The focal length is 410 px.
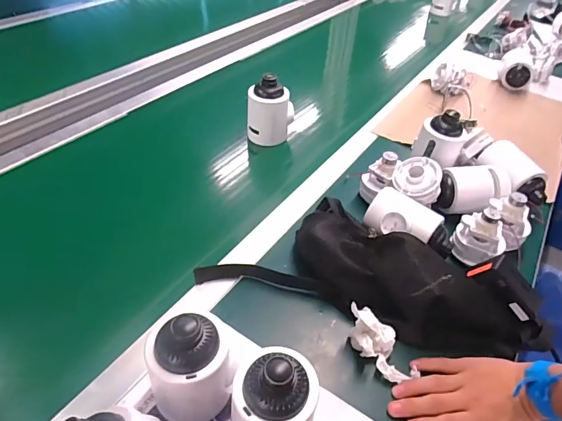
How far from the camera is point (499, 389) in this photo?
0.432m

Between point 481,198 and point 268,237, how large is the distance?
334 millimetres

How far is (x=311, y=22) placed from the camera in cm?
121.5

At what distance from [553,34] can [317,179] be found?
1.156 metres

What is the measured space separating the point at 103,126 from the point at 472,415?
788 millimetres

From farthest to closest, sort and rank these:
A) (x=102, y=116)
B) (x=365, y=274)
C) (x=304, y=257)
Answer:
(x=102, y=116) → (x=304, y=257) → (x=365, y=274)

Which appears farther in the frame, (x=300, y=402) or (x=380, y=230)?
(x=380, y=230)

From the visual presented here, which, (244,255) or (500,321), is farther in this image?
(244,255)

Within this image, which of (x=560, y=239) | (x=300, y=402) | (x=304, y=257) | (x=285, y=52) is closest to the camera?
(x=300, y=402)

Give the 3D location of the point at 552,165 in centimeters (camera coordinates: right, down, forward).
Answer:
(53.0, -8.7, 78.0)

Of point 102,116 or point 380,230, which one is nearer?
point 380,230

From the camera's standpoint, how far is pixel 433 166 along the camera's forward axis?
59.8 cm

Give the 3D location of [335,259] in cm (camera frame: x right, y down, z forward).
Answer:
(7.0, 6.2, 51.9)

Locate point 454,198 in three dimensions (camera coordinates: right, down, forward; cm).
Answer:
(27.3, -1.9, 63.5)

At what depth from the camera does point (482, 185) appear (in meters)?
0.631

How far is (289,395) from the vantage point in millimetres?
338

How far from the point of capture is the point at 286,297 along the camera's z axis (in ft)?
1.787

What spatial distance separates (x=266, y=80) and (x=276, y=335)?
44.5 cm

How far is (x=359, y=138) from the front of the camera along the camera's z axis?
32.53 inches

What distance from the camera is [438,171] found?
592mm

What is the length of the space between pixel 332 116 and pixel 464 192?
1.482 meters

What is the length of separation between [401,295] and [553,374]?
0.561ft

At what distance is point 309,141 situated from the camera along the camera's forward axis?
209.1 cm
